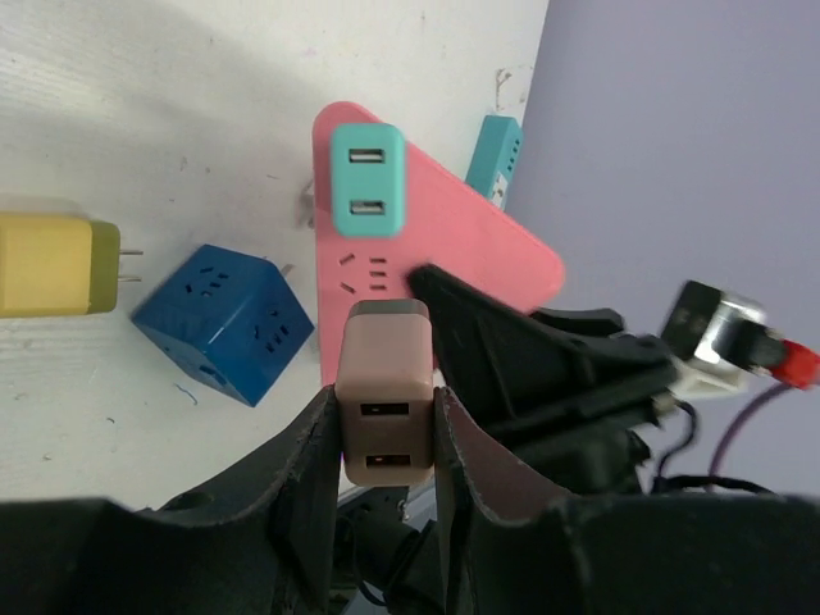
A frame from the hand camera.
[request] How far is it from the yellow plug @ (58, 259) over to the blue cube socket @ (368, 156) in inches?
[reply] 5.3in.
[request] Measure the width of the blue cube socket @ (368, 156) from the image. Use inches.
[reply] 1.0in.
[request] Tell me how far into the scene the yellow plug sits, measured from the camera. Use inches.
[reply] 7.9in.
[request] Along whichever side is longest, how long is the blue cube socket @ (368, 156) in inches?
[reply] 1.5in.
